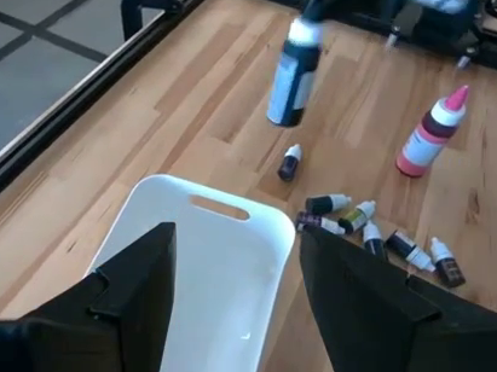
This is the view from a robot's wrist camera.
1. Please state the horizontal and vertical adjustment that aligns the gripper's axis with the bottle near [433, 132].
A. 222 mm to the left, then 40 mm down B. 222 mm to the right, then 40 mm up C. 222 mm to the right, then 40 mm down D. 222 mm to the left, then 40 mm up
C.
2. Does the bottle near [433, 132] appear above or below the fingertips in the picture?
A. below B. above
B.
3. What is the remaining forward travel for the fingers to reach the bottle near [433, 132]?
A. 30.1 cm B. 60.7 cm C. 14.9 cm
A.
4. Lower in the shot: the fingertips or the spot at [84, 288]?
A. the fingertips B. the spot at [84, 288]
B.
